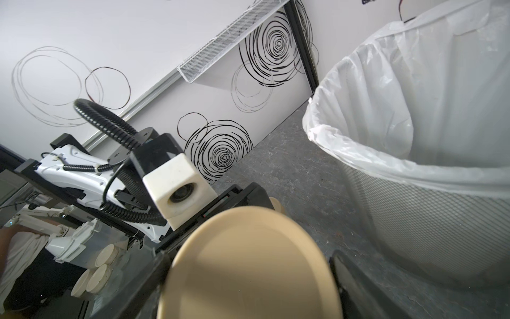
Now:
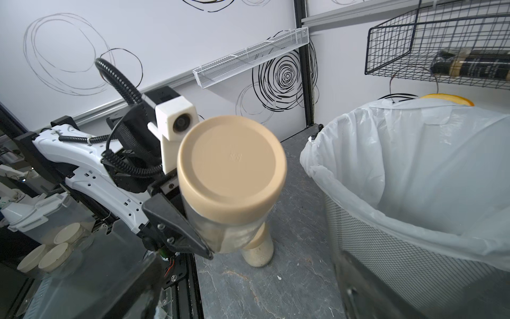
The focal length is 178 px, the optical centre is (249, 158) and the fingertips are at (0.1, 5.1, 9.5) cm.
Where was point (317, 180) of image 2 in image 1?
[320, 142]
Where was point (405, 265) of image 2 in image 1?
[458, 223]
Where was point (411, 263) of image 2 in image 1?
[467, 218]
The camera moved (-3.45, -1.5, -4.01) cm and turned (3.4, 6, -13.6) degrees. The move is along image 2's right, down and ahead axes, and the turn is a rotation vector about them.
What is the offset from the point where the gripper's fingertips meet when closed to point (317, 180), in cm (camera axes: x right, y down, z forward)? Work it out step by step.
Match in image 1: (320, 142)
Lens distortion: small
Corrected for the turn = (320, 142) rotated by (-3.4, -6, 13.6) degrees = (300, 167)
Disparity in x = 300 − 317 = -17 px
Pixels from centre = 300 − 249 = 51 px
Depth = (focal length × move right − pixels from centre × move ahead) / disparity = (178 × (-3.45) − 51 × (-4.01)) / (-17) = (-614.1 − (-204.51)) / (-17) = -409.59 / (-17) = 24.1 cm
Right of the camera ≈ 9.2 cm
Down from the camera ≈ 2.7 cm
From the fingertips = (right, down, depth) − fingertips = (9.2, 2.7, 24.1) − (0.1, 5.1, 9.5) = (9.1, -2.4, 14.6) cm
Between the fingers? no
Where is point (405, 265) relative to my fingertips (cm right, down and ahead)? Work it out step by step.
Match in image 1: (458, 223)
Lens distortion: small
Corrected for the turn = (458, 223) rotated by (-3.4, -6, 13.6) degrees = (404, 270)
Disparity in y = 270 − 265 = 5 px, too small to triangulate
Estimated depth ≈ 20.7 cm
Right of the camera ≈ 18.1 cm
Down from the camera ≈ 11.6 cm
From the fingertips = (right, down, depth) − fingertips = (18.1, 11.6, 20.7) − (0.1, 5.1, 9.5) = (18.0, 6.5, 11.2) cm
Between the fingers? no
